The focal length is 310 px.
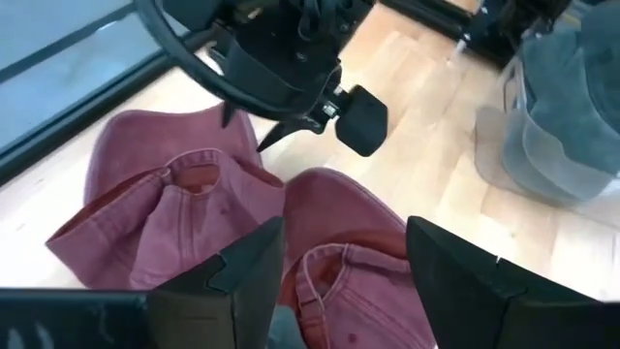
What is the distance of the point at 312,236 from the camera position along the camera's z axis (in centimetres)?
31.9

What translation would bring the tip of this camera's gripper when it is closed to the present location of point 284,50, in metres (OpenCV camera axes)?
(-0.026, -0.091, 0.066)

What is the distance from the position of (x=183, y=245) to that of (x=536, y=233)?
39.4 centimetres

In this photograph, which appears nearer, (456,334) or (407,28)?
(456,334)

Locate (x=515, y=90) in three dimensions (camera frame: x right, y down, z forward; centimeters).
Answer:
(24.4, -10.6, 37.3)

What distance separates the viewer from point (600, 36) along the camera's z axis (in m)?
0.317

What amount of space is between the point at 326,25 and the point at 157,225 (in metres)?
0.209

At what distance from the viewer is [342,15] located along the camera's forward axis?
195 millimetres

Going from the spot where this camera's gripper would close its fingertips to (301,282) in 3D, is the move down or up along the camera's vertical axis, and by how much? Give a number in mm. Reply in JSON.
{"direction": "down", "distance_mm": 75}

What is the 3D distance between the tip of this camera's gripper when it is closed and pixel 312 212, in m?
0.220

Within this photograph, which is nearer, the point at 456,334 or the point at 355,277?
the point at 456,334

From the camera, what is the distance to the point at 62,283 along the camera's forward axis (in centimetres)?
27.1

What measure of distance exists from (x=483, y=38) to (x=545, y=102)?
0.760ft

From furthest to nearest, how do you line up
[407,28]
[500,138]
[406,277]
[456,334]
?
[407,28] → [500,138] → [406,277] → [456,334]

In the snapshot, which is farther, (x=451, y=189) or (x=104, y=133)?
(x=451, y=189)

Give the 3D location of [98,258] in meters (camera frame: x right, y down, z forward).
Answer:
(-0.178, 0.066, 0.257)

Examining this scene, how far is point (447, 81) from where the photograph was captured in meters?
0.493

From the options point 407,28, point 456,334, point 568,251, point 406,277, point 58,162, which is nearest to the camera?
point 456,334

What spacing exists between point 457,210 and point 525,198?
10.3 centimetres

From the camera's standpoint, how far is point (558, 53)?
34.8cm

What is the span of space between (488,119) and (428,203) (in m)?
0.190

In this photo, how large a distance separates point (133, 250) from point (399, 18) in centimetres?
55.2

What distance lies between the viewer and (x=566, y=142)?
348 millimetres

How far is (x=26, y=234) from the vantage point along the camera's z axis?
0.286 m

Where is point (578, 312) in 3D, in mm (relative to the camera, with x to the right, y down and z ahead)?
(36, 18, 42)

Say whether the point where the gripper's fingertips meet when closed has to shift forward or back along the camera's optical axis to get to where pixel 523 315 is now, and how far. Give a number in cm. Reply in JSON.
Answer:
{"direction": "back", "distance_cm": 5.8}

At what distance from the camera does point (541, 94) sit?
1.183 feet
